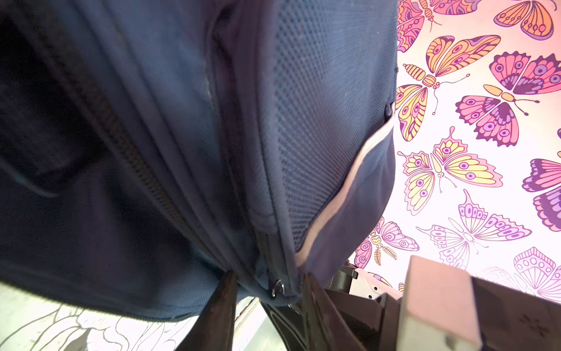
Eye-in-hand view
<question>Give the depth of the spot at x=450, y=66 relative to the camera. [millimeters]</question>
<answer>595 millimeters</answer>
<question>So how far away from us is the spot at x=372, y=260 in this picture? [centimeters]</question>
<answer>70.5 centimeters</answer>
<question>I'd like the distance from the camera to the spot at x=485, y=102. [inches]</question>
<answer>22.2 inches</answer>
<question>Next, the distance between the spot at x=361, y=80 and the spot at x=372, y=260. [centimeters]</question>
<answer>75.3 centimeters</answer>
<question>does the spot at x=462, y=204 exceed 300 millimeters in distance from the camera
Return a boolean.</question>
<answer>True</answer>
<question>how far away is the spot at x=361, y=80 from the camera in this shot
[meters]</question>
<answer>0.118 meters</answer>
